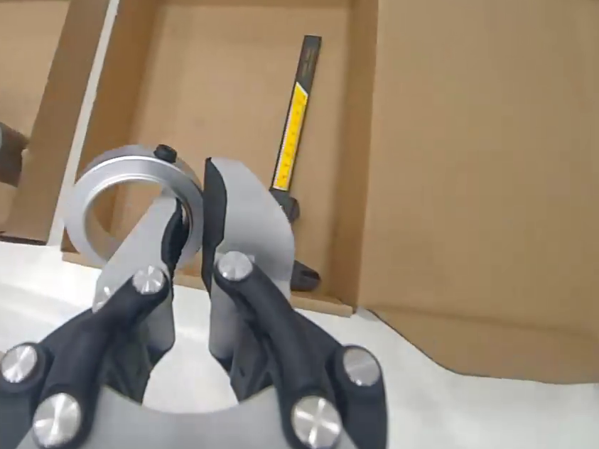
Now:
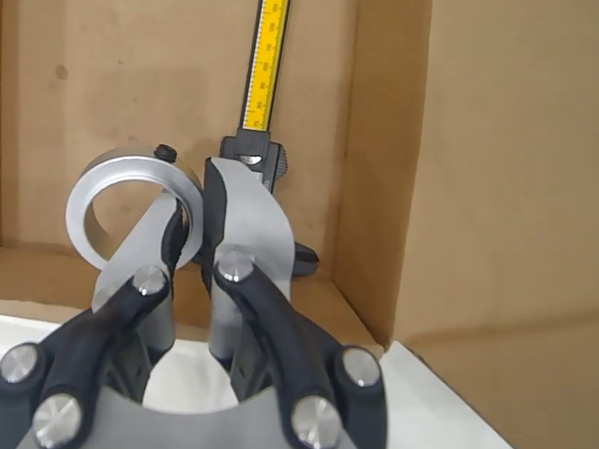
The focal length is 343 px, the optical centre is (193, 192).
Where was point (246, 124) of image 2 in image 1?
[274, 186]
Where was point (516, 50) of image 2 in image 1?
[421, 147]
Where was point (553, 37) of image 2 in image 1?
[445, 142]
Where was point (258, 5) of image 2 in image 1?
[285, 122]
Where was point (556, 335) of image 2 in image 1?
[475, 322]
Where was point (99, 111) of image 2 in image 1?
hidden
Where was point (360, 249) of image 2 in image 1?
[343, 261]
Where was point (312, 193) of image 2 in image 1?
[316, 233]
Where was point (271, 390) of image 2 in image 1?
on the gripper
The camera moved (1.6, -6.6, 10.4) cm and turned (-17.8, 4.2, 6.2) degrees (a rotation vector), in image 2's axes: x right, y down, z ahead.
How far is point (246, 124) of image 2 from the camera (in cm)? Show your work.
In image 1: (274, 186)
Lens distortion: small
Corrected for the turn = (274, 186) rotated by (17.8, -4.2, -6.2) degrees = (245, 68)
Parallax in y = 68 − 124 = -56 px
Pixels from centre = 68 − 192 = -124 px
Depth = (focal length × move down − pixels from centre × move ahead) ÷ parallax = (343 × (-6.6) − (-124) × 10.4) ÷ (-56) = (-2263.8 − (-1289.6)) ÷ (-56) = -974.2 ÷ (-56) = 17.4 cm
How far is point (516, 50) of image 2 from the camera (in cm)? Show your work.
In image 1: (421, 147)
Lens distortion: too large to triangulate
Estimated depth ≈ 11.6 cm
